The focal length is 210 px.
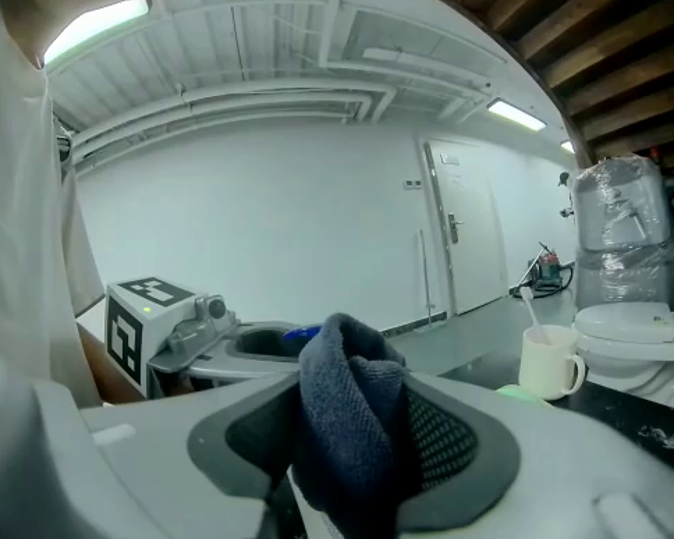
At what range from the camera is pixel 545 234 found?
7.794 feet

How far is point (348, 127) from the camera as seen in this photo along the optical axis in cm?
191.4

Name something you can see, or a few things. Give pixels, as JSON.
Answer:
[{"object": "cloth", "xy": [350, 439]}]

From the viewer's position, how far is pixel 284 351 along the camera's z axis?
0.190 m

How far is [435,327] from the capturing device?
193.3cm

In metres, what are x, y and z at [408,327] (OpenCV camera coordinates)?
(0.714, 0.591, 1.994)

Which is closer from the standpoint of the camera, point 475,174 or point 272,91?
point 272,91

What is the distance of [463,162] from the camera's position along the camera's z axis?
210.5 cm

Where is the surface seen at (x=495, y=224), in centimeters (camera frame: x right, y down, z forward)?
(195.6, -56.3, 218.1)

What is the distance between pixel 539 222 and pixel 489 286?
1569 mm

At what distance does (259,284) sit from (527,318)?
2.508 metres

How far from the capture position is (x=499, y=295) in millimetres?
2194

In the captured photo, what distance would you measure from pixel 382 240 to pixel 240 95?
5.977 ft

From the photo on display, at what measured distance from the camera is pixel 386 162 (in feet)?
6.465

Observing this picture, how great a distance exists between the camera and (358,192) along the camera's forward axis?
192.4cm

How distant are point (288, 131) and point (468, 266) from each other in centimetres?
236.0

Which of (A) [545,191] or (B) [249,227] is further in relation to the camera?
(A) [545,191]
